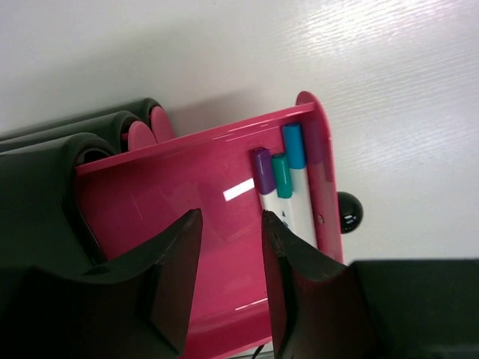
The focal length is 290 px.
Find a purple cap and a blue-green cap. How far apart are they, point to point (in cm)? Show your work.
Purple cap: pixel (262, 157), depth ≈ 19.2 cm
Blue-green cap: pixel (278, 160), depth ≈ 19.4 cm
Offset in the image plane ≈ 1.1 cm
Depth offset = 19.4 − 19.2 = 0.2 cm
Distance = √(offset in the image plane² + depth offset²) = √(1.1² + 0.2²) = 1.1 cm
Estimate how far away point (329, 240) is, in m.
0.20
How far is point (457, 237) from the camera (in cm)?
34.8
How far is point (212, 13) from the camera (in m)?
0.26
